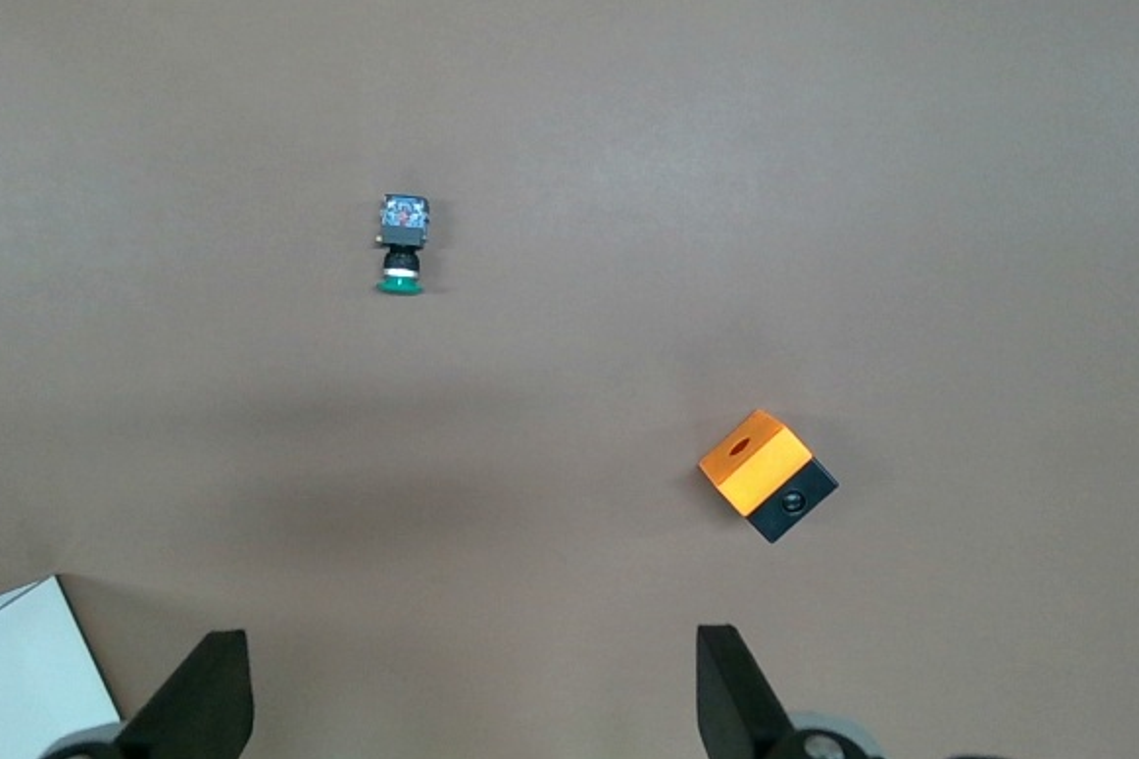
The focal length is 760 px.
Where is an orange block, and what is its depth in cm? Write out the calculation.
Location: (761, 454)
Endpoints: (722, 491), (788, 429)
Size in the image = sqrt((788 - 722)^2 + (491 - 429)^2) = 91 px
Actual size: about 6.9 cm
Distance = focal length * actual size / size in the image = 760 * 6.9 / 91 = 57.6 cm
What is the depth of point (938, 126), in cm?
61.6
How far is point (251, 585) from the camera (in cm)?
68.5
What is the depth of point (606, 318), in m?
0.645
